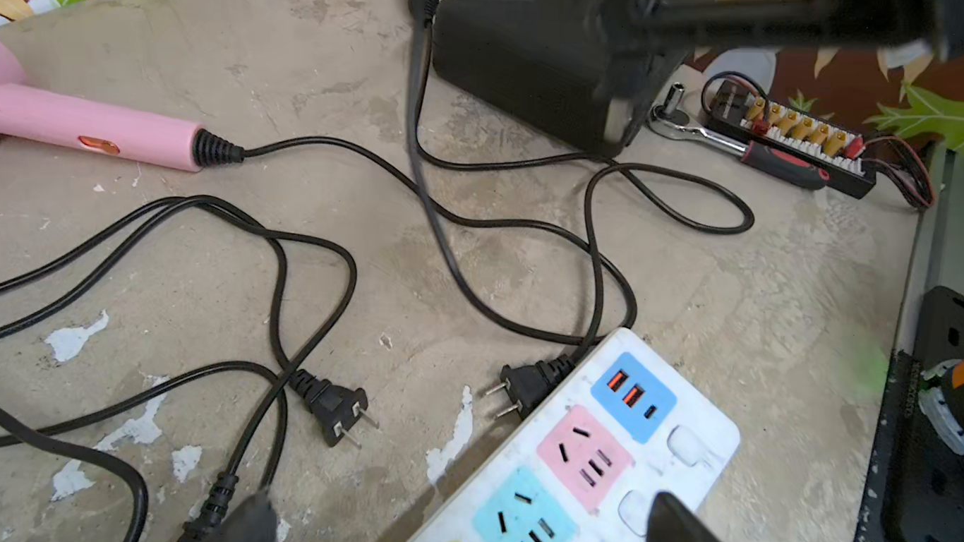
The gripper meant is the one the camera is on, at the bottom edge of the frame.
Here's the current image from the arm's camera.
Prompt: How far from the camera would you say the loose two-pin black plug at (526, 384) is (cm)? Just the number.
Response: 25.7

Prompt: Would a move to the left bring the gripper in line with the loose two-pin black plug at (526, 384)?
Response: no

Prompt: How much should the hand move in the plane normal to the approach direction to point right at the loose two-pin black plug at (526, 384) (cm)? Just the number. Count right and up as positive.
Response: 3.4, -8.7

